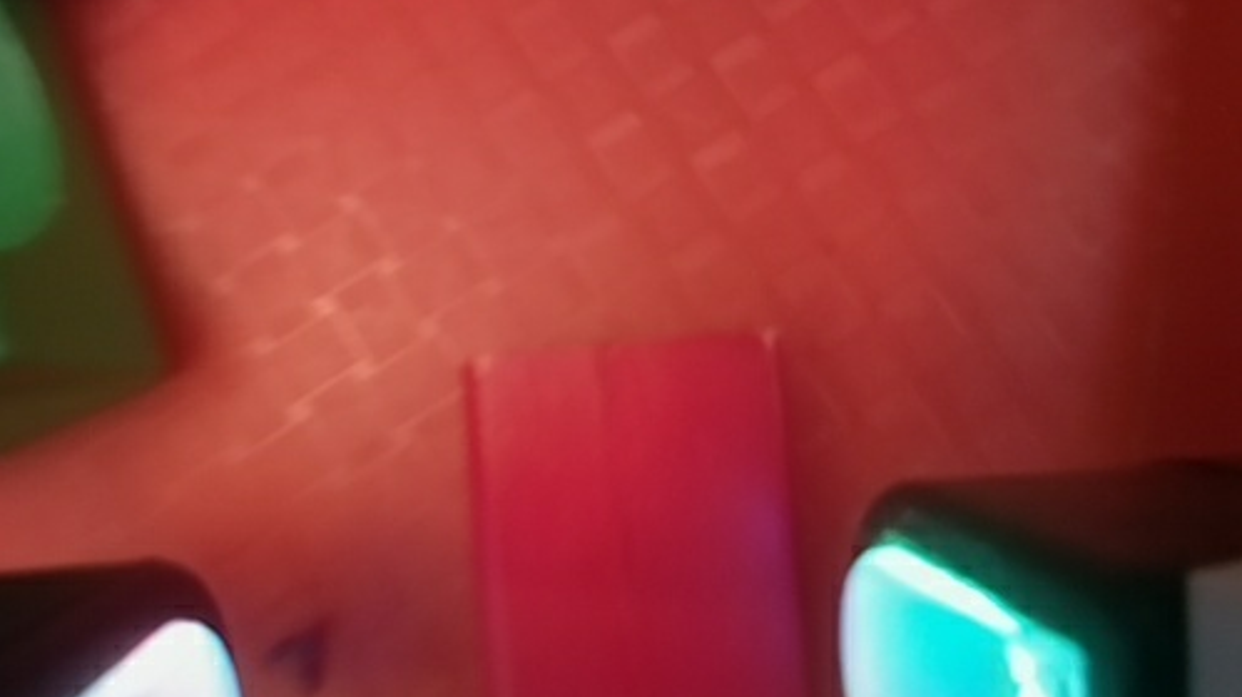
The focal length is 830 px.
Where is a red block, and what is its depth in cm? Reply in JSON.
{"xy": [628, 466], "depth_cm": 7.4}
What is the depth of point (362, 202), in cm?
9.2
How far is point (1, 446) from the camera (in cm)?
8.3
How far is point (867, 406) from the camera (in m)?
0.086
